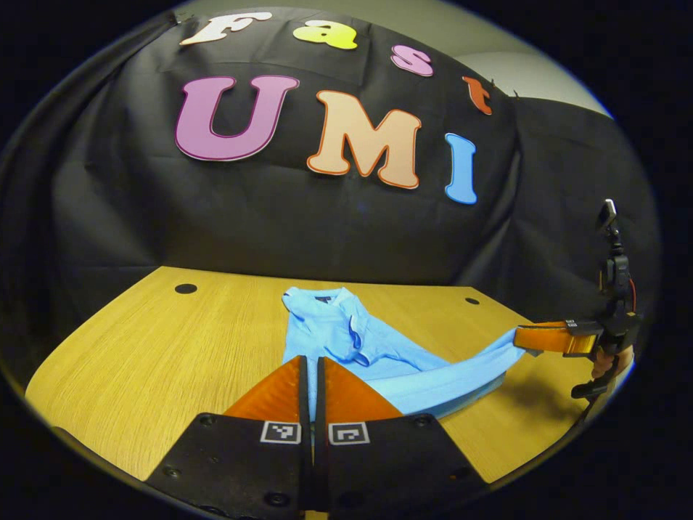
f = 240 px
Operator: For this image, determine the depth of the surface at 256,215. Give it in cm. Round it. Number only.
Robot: 54
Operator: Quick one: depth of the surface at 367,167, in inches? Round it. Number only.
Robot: 23
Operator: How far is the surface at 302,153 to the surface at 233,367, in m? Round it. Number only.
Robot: 0.54
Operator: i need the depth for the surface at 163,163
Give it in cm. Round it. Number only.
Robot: 40
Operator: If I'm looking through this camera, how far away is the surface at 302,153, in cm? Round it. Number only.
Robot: 52
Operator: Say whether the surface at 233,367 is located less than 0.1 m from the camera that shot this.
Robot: No
